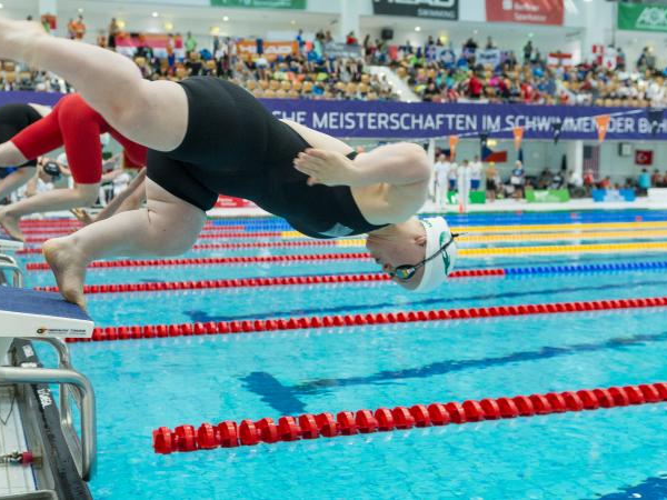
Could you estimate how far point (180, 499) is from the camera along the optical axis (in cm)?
240

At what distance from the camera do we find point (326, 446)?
2.93m

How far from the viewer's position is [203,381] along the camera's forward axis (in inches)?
147

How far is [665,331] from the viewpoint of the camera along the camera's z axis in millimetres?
5110

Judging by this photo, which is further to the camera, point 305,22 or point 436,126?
point 305,22

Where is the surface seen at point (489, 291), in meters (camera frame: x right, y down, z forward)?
(1.29, 0.35, 6.66)

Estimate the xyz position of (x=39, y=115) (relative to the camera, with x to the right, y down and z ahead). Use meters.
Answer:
(-2.36, -1.08, 6.25)

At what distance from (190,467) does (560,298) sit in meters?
4.39

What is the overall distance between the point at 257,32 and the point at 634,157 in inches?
547

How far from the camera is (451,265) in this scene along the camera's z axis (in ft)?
9.88

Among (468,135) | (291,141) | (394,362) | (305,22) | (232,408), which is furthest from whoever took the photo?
(305,22)

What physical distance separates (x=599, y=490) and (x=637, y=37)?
1234 inches

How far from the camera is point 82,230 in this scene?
2564mm

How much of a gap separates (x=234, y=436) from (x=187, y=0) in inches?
899

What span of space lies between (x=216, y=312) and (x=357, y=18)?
2241 centimetres

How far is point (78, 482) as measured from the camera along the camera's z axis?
2.03 meters

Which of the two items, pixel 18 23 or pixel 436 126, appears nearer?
pixel 18 23

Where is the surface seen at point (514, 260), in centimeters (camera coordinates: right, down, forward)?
(199, 12, 886)

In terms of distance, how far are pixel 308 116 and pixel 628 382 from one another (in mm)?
16926

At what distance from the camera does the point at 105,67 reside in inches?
82.3

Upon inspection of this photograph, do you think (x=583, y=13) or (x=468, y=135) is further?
(x=583, y=13)

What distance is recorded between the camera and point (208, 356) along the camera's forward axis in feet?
14.1

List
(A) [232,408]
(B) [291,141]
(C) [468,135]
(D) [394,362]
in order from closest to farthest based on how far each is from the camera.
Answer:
(B) [291,141] → (A) [232,408] → (D) [394,362] → (C) [468,135]
